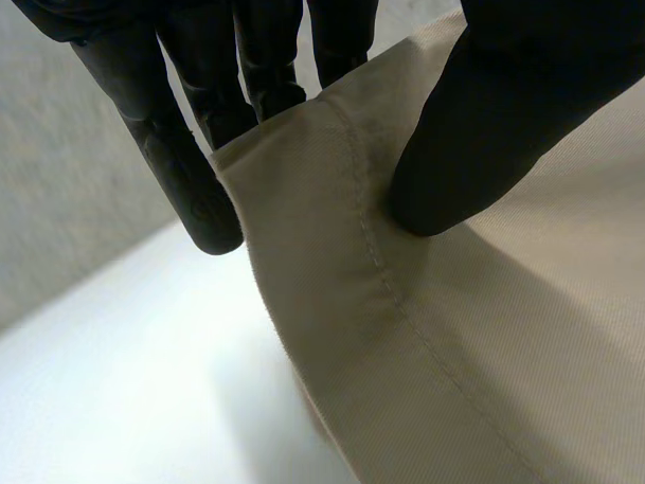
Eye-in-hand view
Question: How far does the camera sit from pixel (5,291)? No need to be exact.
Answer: 23 inches

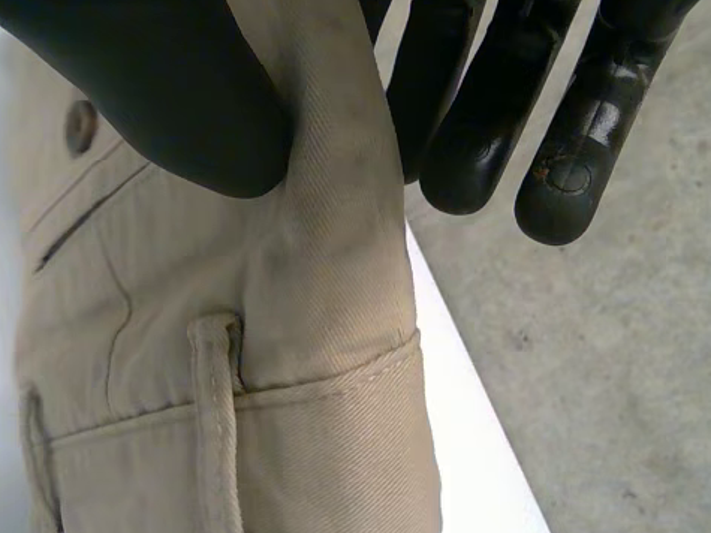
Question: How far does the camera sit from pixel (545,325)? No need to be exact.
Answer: 28 inches

